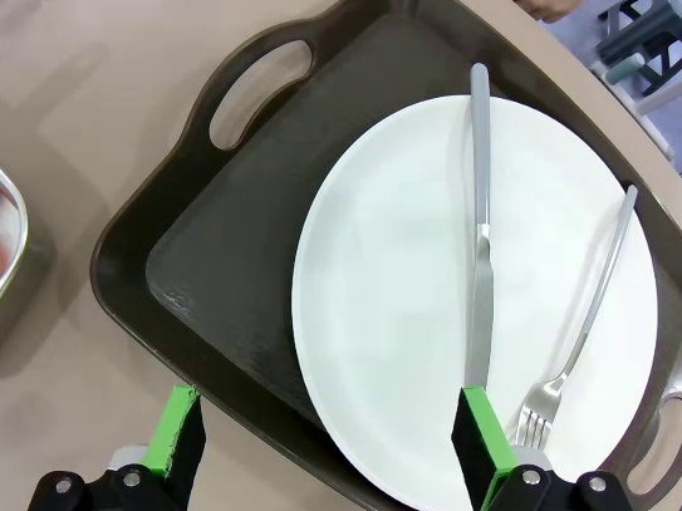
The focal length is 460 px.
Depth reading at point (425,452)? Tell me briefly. 228 mm from the camera.
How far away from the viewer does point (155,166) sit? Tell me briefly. 239 mm.
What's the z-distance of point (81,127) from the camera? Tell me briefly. Somewhere near 233 mm.
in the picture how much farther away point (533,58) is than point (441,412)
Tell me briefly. Close to 64 mm.
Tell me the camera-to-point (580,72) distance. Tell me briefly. It's 311 mm away.
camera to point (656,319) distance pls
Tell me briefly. Looks like 273 mm.
